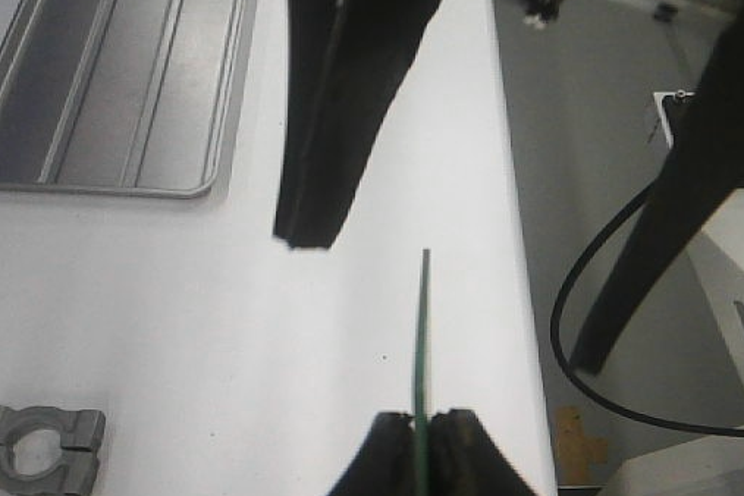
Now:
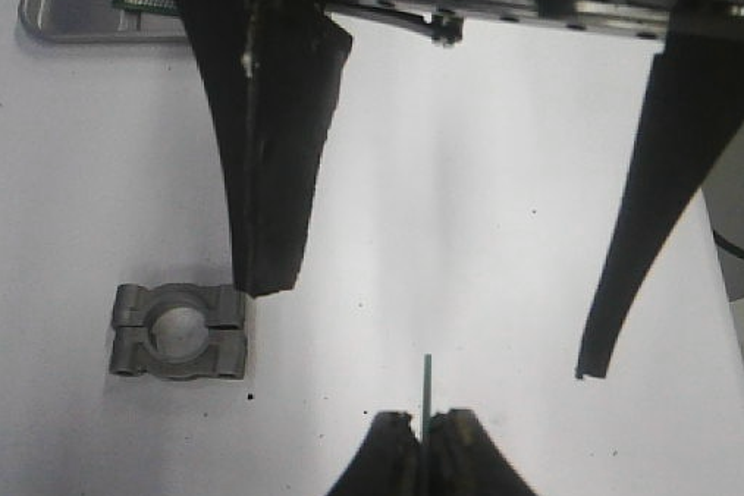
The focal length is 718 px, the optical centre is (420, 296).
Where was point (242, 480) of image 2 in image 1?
out of view
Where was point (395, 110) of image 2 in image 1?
[273, 263]
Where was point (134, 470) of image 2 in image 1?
out of view
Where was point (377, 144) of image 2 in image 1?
[253, 291]
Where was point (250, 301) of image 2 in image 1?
[110, 426]
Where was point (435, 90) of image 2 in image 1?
hidden
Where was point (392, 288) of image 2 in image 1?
[245, 420]
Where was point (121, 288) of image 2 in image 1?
out of view
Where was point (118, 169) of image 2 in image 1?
[12, 300]
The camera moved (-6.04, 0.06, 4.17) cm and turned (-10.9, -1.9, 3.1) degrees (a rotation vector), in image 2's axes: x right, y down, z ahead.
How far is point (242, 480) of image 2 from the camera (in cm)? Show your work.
Match in image 1: out of view, so can't triangulate
Estimated depth ≈ 28.9 cm
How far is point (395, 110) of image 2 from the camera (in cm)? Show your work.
Match in image 1: (273, 263)
Lens distortion: small
With the camera's turn undone = (273, 263) rotated by (10.9, 1.9, -3.1) degrees = (289, 132)
Disparity in x = 289 − 395 = -106 px
Pixels from centre = 289 − 420 = -131 px
Depth = (focal length × move right − pixels from centre × move ahead) ÷ disparity = (718 × (-6.04) − (-131) × 4.17) ÷ (-106) = (-4336.72 − (-546.27)) ÷ (-106) = -3790.45 ÷ (-106) = 35.8 cm
